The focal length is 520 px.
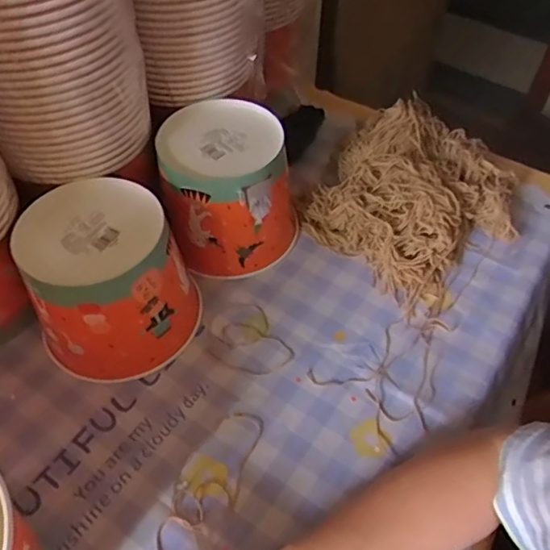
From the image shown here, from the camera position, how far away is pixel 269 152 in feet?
1.714

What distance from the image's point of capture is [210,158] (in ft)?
1.755

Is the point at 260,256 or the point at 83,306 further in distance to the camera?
the point at 260,256

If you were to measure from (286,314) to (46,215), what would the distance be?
0.259m

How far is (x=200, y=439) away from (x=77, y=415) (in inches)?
4.73

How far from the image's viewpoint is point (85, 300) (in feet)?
1.421

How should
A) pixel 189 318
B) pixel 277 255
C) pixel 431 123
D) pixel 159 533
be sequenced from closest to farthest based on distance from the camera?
pixel 159 533
pixel 189 318
pixel 277 255
pixel 431 123

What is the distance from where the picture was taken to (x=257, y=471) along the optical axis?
0.463 meters

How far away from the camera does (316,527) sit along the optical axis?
0.433m

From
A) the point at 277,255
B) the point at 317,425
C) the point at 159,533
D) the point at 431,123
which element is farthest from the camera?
the point at 431,123

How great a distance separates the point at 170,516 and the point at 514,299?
1.418 feet

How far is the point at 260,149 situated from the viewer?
1.745 ft

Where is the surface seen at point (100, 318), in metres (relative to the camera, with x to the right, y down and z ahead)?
(-0.151, 0.038, 0.451)

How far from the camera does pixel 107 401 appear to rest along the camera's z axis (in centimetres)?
50.2

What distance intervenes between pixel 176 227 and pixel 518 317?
394 millimetres

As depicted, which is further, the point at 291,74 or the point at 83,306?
the point at 291,74

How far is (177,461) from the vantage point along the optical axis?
18.35 inches

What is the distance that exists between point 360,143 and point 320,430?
376 mm

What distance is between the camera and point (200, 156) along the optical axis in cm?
53.9

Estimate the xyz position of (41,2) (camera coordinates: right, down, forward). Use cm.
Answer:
(-16.7, -19.5, 37.4)

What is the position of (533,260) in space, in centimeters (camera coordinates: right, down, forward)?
(31.3, -1.8, 63.1)

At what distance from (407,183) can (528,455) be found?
32.8 cm

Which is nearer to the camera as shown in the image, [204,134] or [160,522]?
[160,522]
